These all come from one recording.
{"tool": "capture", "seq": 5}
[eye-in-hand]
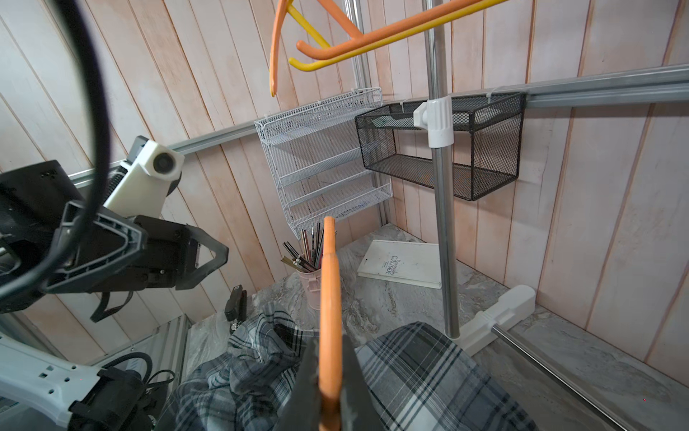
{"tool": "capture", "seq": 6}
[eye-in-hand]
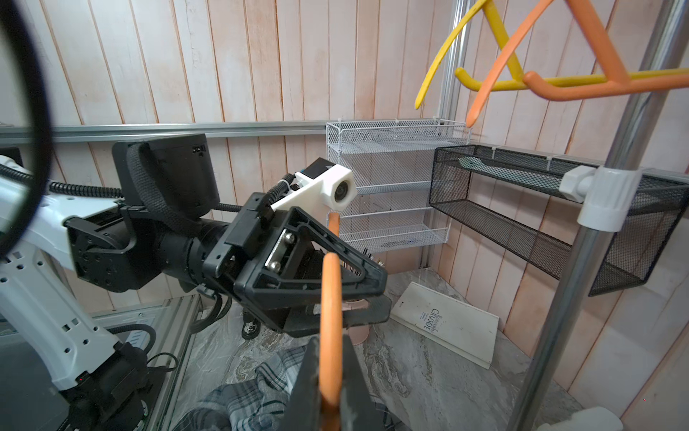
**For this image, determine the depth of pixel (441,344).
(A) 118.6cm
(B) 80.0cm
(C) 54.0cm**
(C)

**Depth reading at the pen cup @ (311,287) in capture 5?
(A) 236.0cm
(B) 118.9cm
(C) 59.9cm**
(C)

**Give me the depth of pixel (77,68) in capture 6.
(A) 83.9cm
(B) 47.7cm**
(B)

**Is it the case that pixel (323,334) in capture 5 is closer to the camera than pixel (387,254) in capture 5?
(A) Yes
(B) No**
(A)

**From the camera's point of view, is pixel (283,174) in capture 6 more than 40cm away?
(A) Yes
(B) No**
(A)

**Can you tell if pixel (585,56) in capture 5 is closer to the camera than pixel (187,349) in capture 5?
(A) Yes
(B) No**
(A)

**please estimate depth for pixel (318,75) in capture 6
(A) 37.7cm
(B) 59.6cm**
(B)

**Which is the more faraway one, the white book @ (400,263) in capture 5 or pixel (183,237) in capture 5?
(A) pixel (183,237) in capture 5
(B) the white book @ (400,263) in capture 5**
(B)

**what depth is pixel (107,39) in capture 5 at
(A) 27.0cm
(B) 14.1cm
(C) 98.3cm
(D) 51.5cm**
(D)

